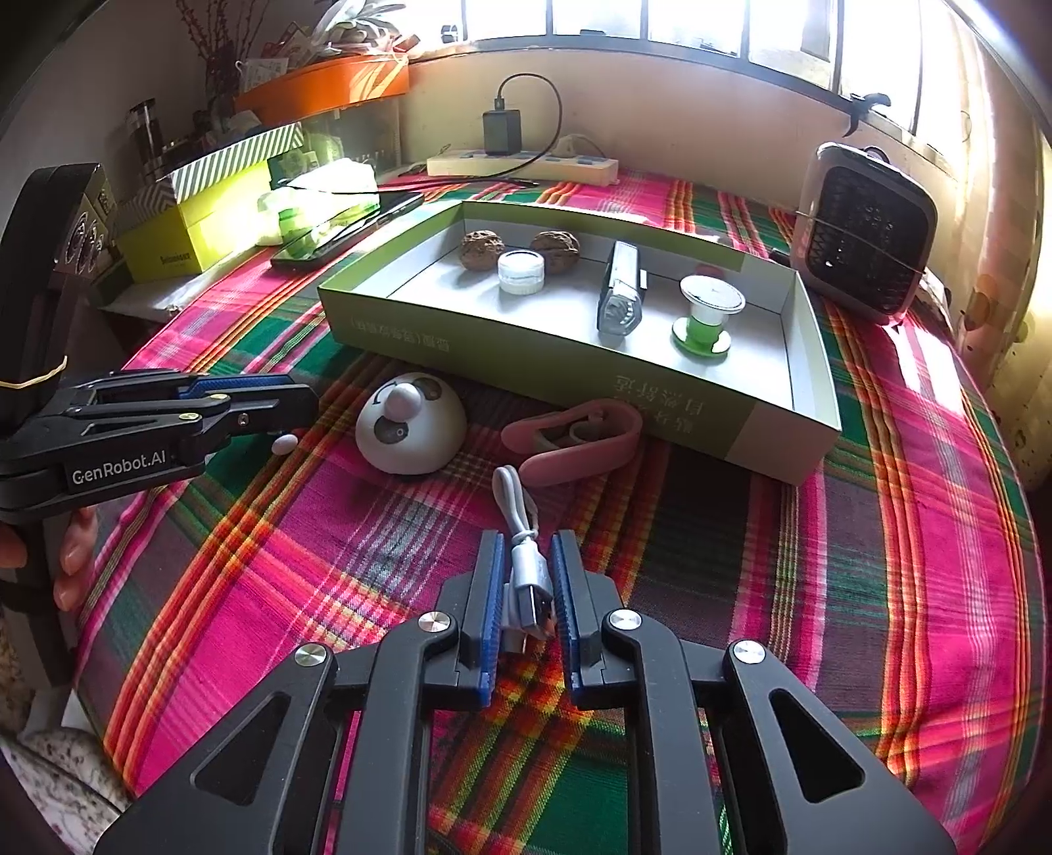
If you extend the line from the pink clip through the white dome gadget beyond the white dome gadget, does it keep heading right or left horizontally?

Left.

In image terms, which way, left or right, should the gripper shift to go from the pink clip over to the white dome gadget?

Left.

